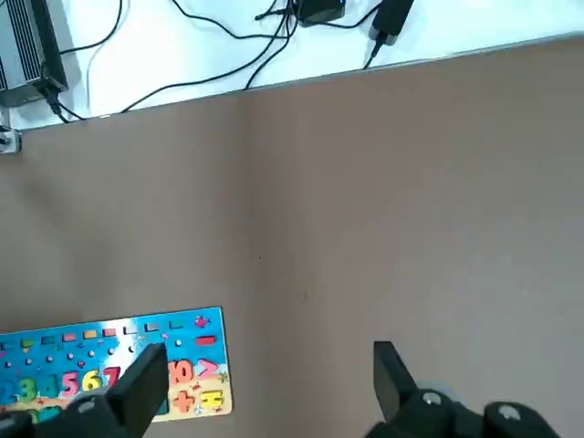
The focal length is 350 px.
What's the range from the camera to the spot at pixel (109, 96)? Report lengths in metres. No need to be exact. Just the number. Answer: 0.67
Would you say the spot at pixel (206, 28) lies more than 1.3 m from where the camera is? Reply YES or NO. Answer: NO
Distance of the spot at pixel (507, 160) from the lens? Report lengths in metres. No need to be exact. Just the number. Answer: 0.60
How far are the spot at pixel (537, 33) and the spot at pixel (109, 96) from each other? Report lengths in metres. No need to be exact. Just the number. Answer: 0.79
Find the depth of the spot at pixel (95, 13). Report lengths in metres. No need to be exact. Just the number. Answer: 0.68
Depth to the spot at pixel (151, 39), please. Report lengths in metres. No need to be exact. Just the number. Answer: 0.67
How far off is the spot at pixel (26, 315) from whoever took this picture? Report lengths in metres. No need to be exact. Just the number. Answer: 0.63
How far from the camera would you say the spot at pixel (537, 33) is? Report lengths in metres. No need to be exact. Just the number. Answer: 0.62
